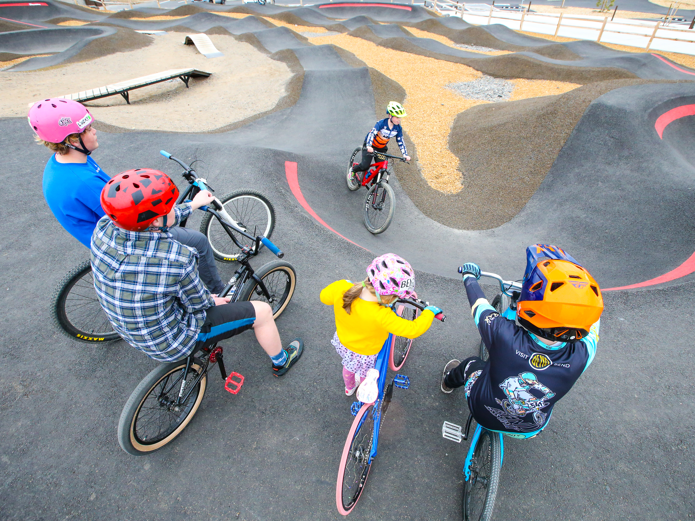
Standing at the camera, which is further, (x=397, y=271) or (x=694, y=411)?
(x=694, y=411)

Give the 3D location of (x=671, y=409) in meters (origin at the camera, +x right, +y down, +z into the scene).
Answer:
(3.55, 1.63, 3.43)

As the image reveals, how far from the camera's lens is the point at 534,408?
2.40 m

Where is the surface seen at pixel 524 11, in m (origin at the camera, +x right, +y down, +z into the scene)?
(17.26, -24.13, 31.24)

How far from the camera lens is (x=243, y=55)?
2139 cm

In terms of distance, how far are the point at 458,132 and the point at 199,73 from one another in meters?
13.6

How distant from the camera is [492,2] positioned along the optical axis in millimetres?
43235

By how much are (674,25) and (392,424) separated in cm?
4444

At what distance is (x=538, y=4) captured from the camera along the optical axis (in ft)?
135

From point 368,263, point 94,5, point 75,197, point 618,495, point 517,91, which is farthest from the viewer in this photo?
point 94,5

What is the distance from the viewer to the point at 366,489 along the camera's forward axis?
3043 millimetres

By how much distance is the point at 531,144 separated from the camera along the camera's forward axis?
9833 millimetres

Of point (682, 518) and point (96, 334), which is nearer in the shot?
point (682, 518)

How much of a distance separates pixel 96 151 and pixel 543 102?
13304 millimetres

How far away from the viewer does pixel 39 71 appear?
60.4 ft

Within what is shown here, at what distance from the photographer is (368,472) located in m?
3.11

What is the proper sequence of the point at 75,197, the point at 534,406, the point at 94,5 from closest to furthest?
the point at 534,406
the point at 75,197
the point at 94,5

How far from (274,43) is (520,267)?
2398 cm

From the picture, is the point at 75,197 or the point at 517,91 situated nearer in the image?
the point at 75,197

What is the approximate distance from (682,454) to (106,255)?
17.7ft

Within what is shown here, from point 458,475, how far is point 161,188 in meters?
3.60

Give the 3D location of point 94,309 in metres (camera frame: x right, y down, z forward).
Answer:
(-3.33, 0.65, 4.57)

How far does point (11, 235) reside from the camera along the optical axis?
5.71 m
